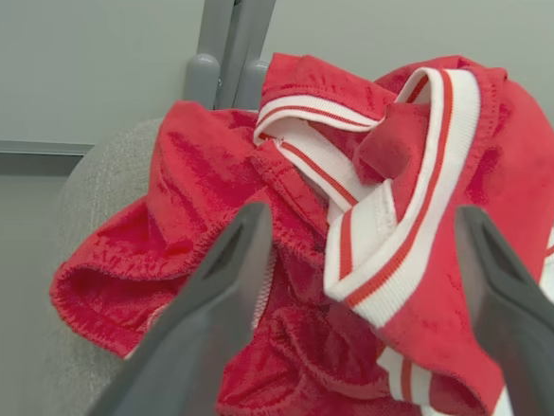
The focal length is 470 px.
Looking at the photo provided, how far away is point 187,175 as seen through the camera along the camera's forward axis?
6.72 inches

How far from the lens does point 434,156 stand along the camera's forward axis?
0.127 metres

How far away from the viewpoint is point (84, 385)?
18.8 cm

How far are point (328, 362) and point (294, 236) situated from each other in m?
0.042

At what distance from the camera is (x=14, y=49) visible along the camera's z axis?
487mm

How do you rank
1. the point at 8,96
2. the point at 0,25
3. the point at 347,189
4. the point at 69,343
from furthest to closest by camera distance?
the point at 8,96 → the point at 0,25 → the point at 69,343 → the point at 347,189

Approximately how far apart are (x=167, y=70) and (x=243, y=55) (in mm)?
88

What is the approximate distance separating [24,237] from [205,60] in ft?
0.902

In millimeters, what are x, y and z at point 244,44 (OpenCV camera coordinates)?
(-36, -185, 521)

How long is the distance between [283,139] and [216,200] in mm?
32

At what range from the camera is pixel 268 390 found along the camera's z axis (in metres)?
0.155

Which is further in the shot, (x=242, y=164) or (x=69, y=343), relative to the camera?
(x=69, y=343)

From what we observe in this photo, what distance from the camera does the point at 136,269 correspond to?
15.4 cm

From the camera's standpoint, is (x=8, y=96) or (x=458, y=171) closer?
(x=458, y=171)

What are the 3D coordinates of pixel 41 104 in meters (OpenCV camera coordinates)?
(-0.259, -0.115, 0.543)

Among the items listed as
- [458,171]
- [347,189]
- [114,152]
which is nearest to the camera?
[458,171]

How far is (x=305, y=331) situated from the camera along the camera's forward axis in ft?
0.509

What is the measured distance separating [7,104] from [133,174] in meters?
0.380

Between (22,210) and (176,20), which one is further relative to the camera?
(22,210)

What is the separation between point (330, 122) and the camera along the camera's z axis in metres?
0.161

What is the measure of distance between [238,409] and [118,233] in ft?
0.232

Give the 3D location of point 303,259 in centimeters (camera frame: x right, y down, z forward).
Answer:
(0.9, 1.8, 16.0)

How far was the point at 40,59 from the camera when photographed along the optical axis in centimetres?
49.9
